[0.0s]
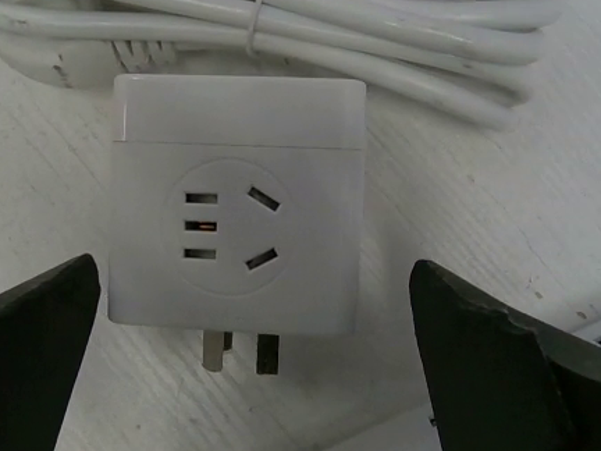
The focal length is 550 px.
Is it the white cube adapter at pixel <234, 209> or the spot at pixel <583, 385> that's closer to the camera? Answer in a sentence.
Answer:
In this photo, of the white cube adapter at pixel <234, 209> and the spot at pixel <583, 385>, the one closer to the camera is the spot at pixel <583, 385>.
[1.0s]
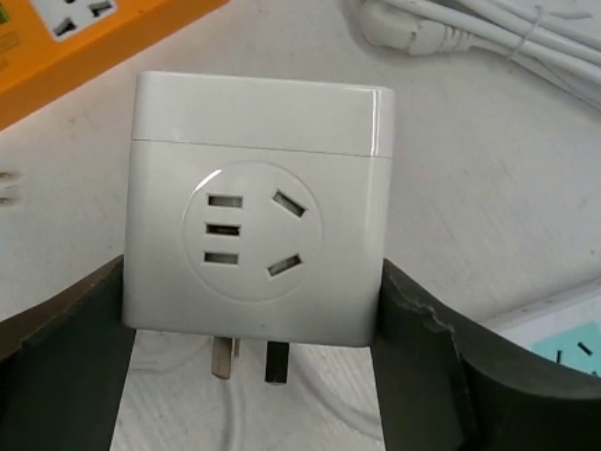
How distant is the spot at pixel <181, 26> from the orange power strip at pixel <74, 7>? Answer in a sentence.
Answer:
The orange power strip at pixel <74, 7> and the spot at pixel <181, 26> are 5.7 cm apart.
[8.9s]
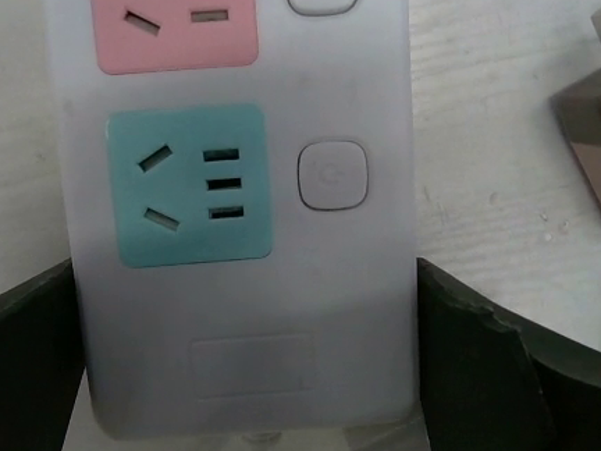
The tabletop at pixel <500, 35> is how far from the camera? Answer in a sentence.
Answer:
The tabletop at pixel <500, 35> appears at a camera distance of 14.7 cm.
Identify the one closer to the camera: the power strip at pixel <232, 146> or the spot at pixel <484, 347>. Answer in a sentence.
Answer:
Looking at the power strip at pixel <232, 146> and the spot at pixel <484, 347>, the camera sits closer to the spot at pixel <484, 347>.
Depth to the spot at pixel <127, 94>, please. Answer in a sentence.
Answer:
The spot at pixel <127, 94> appears at a camera distance of 11.6 cm.
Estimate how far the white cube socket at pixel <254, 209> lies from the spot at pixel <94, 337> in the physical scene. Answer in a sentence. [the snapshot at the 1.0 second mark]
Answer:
A straight line from the spot at pixel <94, 337> to the white cube socket at pixel <254, 209> would be 4.3 cm long.
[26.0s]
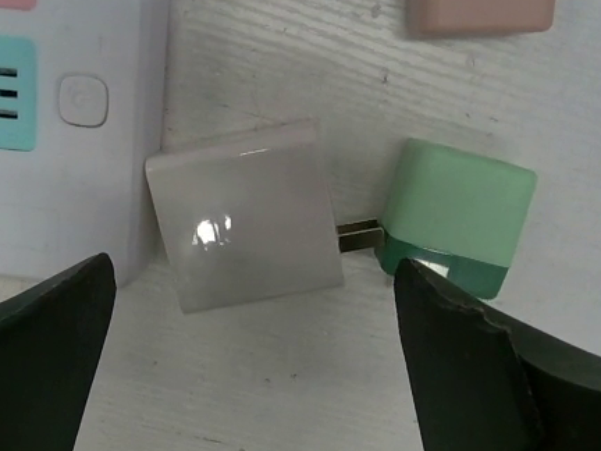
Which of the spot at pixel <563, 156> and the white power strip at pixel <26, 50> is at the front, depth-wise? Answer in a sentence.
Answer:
Between the spot at pixel <563, 156> and the white power strip at pixel <26, 50>, the one more in the foreground is the white power strip at pixel <26, 50>.
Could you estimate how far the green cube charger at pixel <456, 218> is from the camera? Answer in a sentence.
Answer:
The range from the camera to the green cube charger at pixel <456, 218> is 17.5 cm.
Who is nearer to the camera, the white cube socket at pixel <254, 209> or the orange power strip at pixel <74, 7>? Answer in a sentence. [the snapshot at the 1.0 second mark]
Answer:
Between the orange power strip at pixel <74, 7> and the white cube socket at pixel <254, 209>, the nearer to the camera turns out to be the white cube socket.
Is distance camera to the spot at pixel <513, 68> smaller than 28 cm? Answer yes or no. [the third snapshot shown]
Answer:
yes
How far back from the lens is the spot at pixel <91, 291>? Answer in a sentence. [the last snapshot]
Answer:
Along the camera's viewing axis, the spot at pixel <91, 291> is 13.1 cm out.
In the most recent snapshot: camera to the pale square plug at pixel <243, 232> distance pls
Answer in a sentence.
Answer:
The z-distance from the camera to the pale square plug at pixel <243, 232> is 17.5 cm.
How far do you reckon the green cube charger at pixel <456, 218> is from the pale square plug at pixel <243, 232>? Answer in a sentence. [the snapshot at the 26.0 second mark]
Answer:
Between the green cube charger at pixel <456, 218> and the pale square plug at pixel <243, 232>, the distance is 6.8 cm.
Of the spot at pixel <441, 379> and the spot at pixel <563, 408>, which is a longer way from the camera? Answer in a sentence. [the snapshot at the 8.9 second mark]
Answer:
Looking at the spot at pixel <441, 379> and the spot at pixel <563, 408>, the one further back is the spot at pixel <441, 379>.
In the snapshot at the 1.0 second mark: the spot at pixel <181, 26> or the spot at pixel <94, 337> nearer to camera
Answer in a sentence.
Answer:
In the comparison between the spot at pixel <181, 26> and the spot at pixel <94, 337>, the closer to the camera is the spot at pixel <94, 337>.
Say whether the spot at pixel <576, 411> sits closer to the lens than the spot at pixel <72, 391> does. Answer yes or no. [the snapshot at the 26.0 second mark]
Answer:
yes
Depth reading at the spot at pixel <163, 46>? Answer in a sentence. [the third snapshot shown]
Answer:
The distance from the camera to the spot at pixel <163, 46> is 11.4 cm.
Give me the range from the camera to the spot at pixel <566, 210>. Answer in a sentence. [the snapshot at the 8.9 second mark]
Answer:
In camera coordinates, the spot at pixel <566, 210> has a depth of 15.8 cm.
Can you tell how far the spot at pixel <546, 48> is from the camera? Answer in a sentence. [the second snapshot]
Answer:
The camera is separated from the spot at pixel <546, 48> by 27.6 cm.
